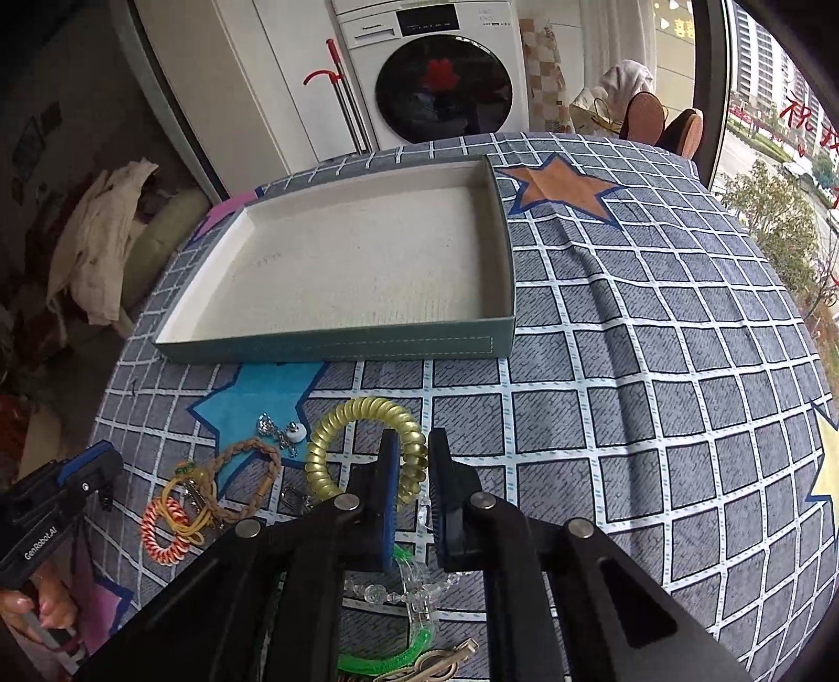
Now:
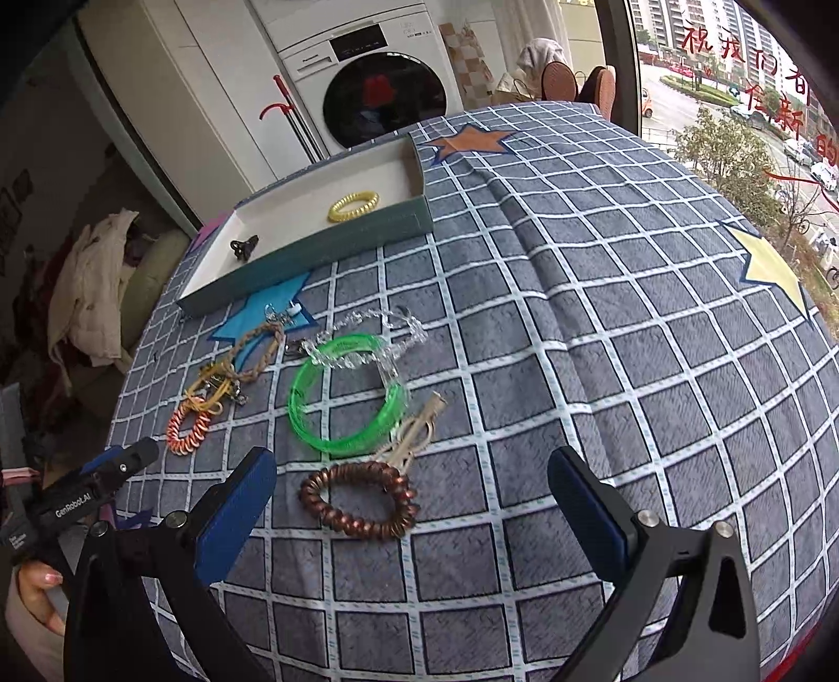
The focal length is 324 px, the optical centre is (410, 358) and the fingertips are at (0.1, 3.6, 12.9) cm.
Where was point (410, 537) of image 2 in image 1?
out of view
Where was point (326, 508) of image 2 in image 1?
out of view
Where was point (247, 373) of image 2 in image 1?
[232, 505]
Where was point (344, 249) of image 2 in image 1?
[376, 354]
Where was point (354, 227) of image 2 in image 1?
[398, 336]
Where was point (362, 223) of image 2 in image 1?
[410, 332]
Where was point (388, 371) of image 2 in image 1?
[419, 613]
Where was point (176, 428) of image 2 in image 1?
[151, 525]
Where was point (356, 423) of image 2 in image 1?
[369, 638]
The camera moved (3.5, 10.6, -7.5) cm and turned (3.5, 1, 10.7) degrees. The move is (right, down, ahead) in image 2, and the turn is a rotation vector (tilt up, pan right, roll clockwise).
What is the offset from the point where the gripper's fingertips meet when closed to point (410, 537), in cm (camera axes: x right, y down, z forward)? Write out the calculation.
Same point in image 1: out of view, so can't triangulate
Depth ≈ 13.5 cm
Right of the camera ≈ 0.0 cm
Down from the camera ≈ 8.4 cm
Offset = (right, down, depth) − fingertips = (0.0, 8.4, 13.5) − (0.1, 3.6, 12.9) = (-0.1, 4.8, 0.6) cm
If I closed now, would that point be between the fingertips? no
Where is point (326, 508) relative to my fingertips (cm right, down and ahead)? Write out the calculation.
Same point in image 1: out of view, so can't triangulate
Depth ≈ 13.6 cm
Right of the camera ≈ -3.9 cm
Down from the camera ≈ 7.0 cm
Offset = (right, down, depth) − fingertips = (-3.9, 7.0, 13.6) − (0.1, 3.6, 12.9) = (-4.0, 3.4, 0.7) cm
If I closed now, would that point be between the fingertips? no
